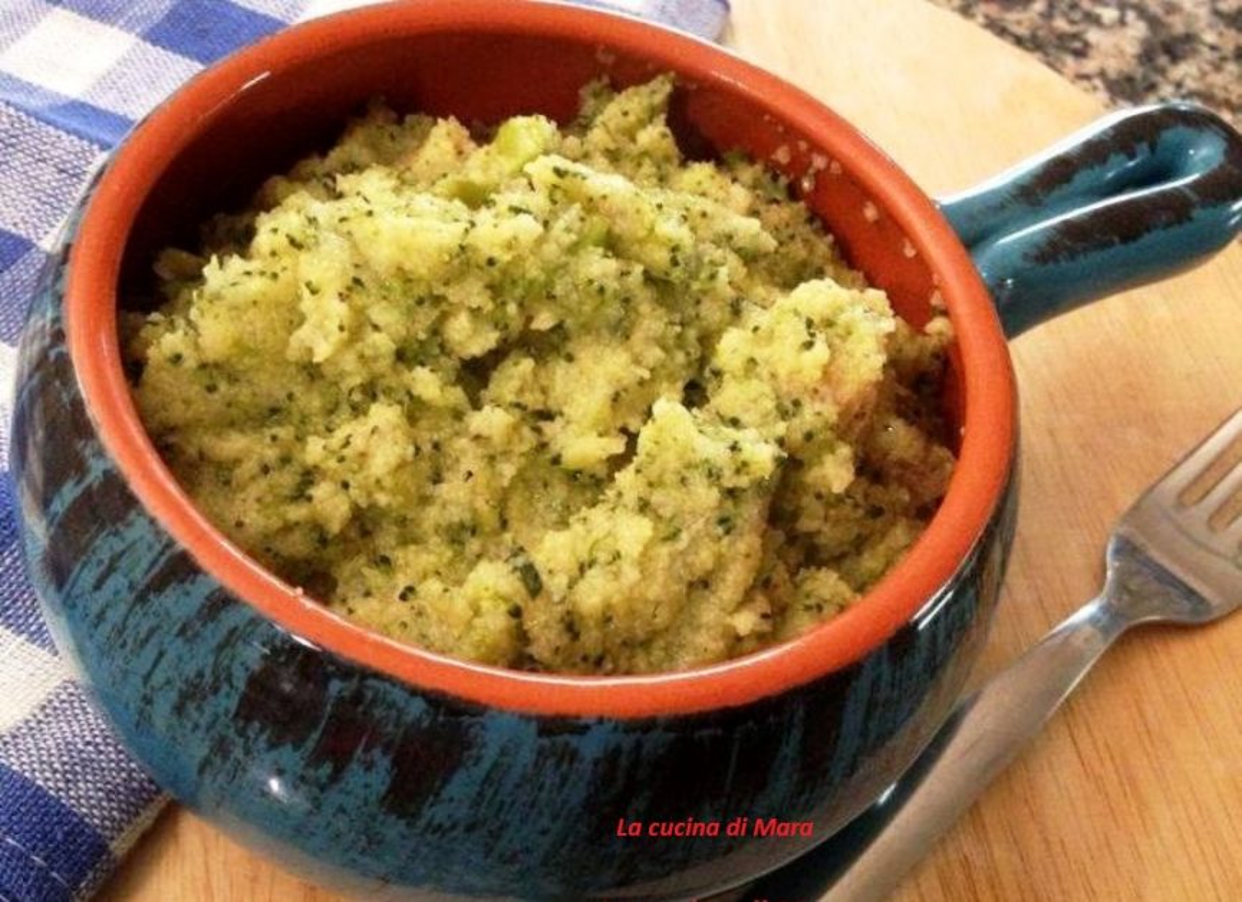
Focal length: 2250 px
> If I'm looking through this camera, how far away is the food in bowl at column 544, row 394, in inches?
12.9 inches.
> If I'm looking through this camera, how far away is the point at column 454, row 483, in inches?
12.5 inches.
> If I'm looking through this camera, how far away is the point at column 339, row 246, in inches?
12.8 inches.
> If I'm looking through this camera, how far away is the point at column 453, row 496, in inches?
12.5 inches.
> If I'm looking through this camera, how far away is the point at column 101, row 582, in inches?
12.0 inches.
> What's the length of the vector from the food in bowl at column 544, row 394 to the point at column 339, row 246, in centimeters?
3.7 centimeters.
